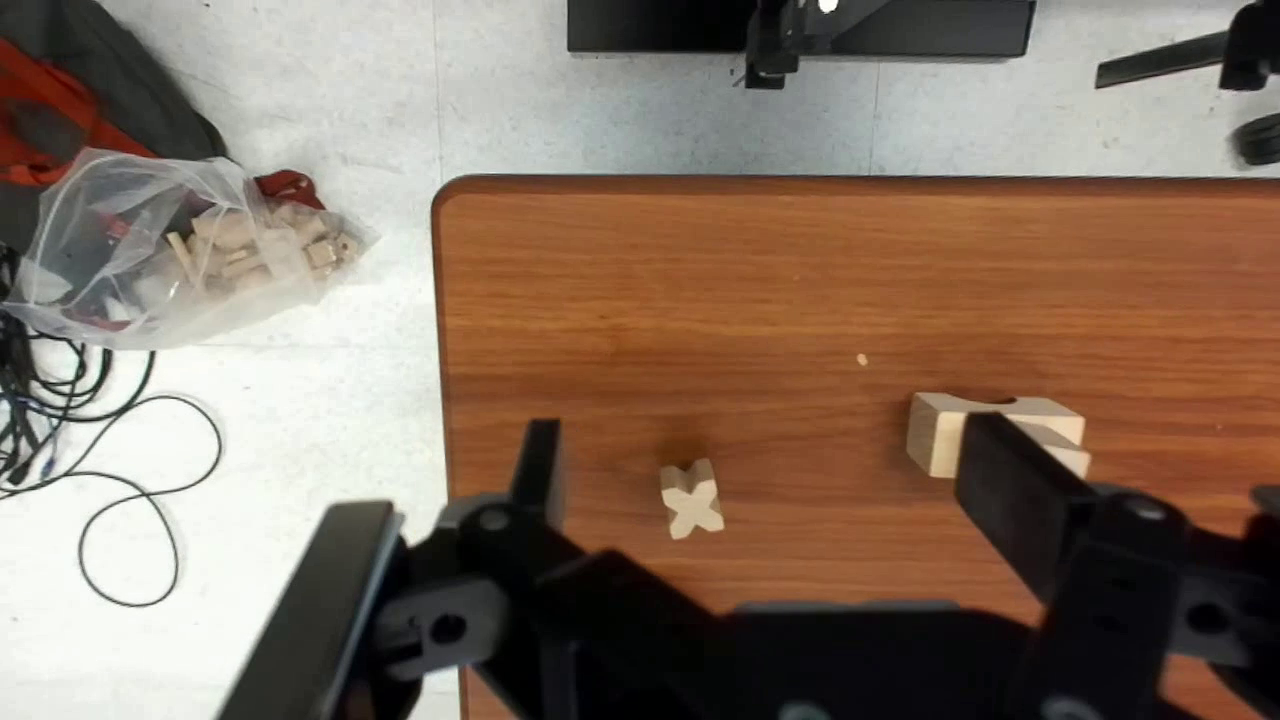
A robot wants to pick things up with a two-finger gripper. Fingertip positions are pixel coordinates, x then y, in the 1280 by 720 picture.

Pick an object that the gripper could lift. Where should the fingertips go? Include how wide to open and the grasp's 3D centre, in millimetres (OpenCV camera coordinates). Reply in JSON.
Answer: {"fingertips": [[643, 502], [739, 482]], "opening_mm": 45, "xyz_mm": [24, 61, 340]}

